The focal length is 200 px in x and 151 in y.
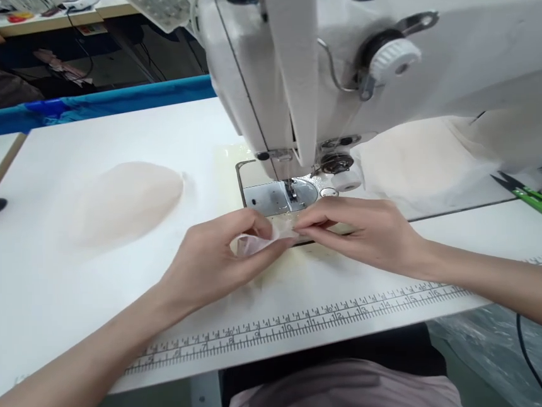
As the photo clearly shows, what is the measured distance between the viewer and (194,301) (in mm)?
162

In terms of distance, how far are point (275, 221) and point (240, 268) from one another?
4.20 inches

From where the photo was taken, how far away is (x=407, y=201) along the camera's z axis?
0.766ft

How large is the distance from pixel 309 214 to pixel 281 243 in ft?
0.143

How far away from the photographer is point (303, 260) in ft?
0.742

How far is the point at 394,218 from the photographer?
138mm

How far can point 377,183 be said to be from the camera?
0.833 feet

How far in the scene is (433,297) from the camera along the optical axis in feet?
0.618

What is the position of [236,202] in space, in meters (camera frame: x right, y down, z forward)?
(-0.046, -0.001, 0.284)

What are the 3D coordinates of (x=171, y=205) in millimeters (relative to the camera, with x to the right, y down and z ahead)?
(-131, 3, 286)

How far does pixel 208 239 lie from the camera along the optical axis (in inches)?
6.25

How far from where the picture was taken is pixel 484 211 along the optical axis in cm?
22.8

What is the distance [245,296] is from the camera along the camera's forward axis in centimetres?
22.0

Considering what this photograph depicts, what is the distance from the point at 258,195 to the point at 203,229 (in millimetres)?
129

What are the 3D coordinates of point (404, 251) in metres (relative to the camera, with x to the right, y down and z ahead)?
(0.103, 0.049, 0.146)

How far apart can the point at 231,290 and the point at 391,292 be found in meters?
0.161
